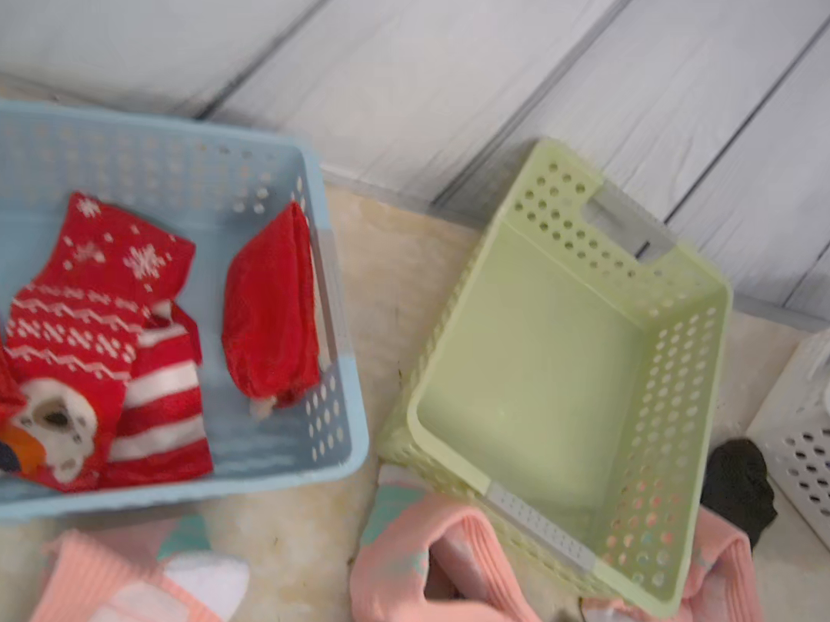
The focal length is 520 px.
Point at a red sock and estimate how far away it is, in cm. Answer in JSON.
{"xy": [118, 266], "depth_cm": 32.3}
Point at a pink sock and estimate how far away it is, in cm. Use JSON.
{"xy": [148, 596], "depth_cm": 25.4}
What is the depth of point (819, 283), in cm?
58.8
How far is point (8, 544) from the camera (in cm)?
28.6
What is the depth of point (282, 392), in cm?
33.4
